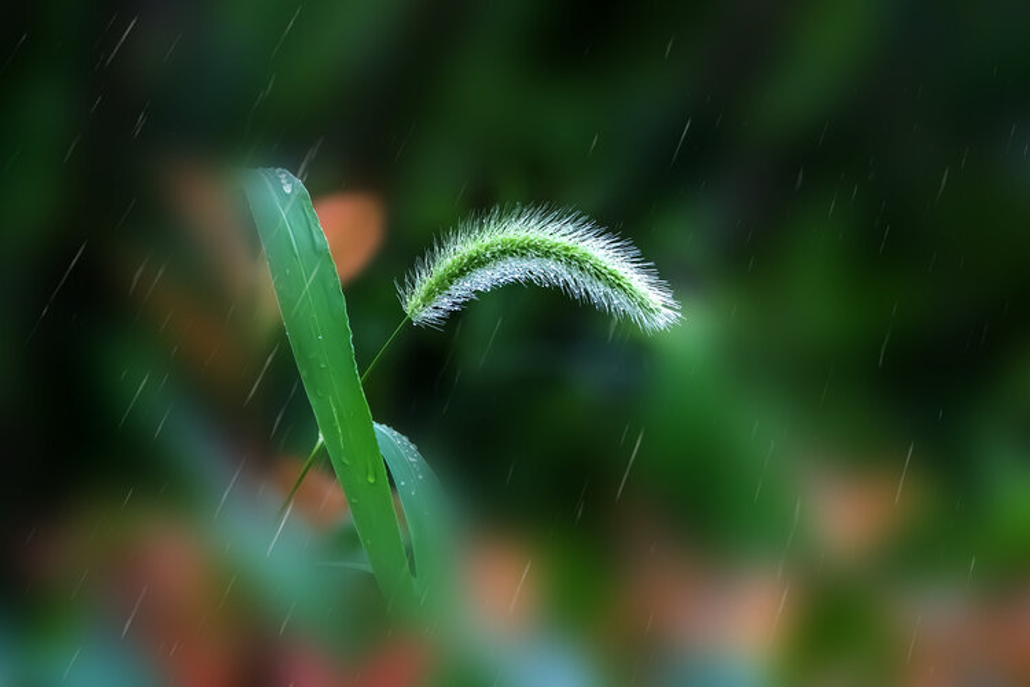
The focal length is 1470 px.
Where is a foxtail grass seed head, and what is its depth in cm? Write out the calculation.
Position in the image: (539, 264)
Edge pixels: (420, 261), (668, 286)
Apparent size = √((668 − 420)² + (286 − 261)²) = 249 px
Actual size ≈ 5.7 cm
Distance = focal length × actual size / apparent size = 1470 × 5.7 / 249 = 33.7 cm
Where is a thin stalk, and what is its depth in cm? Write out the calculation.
Position in the image: (320, 438)
Edge pixels: (279, 513), (405, 315)
Apparent size = √((405 − 279)² + (513 − 315)²) = 235 px
Actual size ≈ 5.2 cm
Distance = focal length × actual size / apparent size = 1470 × 5.2 / 235 = 32.5 cm
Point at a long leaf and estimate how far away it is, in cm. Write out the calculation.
Position in the image: (327, 367)
Edge pixels: (269, 169), (401, 606)
Apparent size = √((401 − 269)² + (606 − 169)²) = 457 px
Actual size ≈ 9.6 cm
Distance = focal length × actual size / apparent size = 1470 × 9.6 / 457 = 30.9 cm
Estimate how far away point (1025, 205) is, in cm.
45.5
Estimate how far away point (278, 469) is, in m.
0.369
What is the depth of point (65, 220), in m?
0.367
